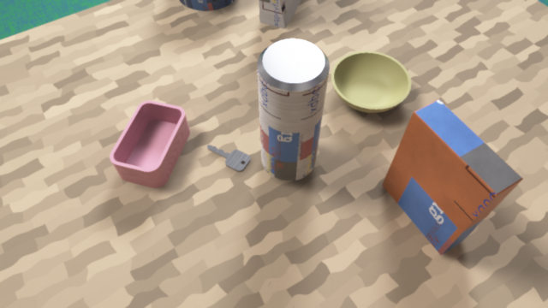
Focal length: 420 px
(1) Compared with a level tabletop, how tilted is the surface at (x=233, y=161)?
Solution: 0 deg.
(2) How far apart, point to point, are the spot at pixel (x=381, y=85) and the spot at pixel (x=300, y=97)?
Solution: 19.8cm.
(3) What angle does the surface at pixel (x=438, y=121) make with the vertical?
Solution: 90 deg.
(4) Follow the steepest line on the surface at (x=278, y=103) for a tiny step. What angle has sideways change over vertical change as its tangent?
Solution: 0 deg.
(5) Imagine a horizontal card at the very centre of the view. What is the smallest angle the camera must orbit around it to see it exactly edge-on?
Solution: 56 deg.
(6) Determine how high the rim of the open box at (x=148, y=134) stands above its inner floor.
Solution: 2.7cm.
